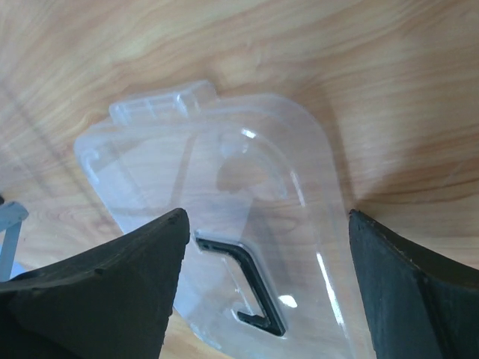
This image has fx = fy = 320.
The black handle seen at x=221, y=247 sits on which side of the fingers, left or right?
Left.
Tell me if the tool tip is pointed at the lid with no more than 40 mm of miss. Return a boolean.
True
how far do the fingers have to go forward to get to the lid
33 mm.
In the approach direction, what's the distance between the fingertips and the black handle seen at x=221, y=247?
23 mm.
